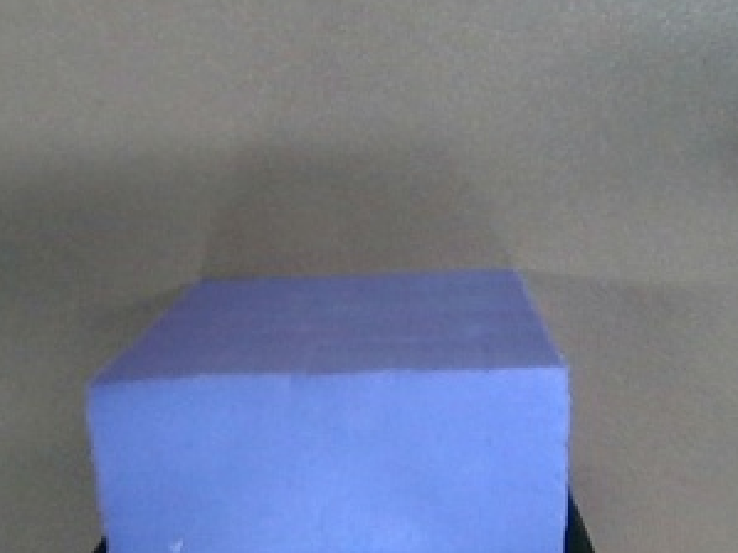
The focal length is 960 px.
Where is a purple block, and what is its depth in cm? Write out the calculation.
Location: (329, 453)
Endpoints: (104, 517), (563, 517)
Apparent size = 563 − 104 = 459 px
True size ≈ 5.7 cm
Distance from the camera = focal length × true size ÷ apparent size = 960 × 5.7 ÷ 459 = 11.9 cm
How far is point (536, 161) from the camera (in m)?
0.174
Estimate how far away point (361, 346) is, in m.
0.126
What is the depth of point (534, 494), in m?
0.117
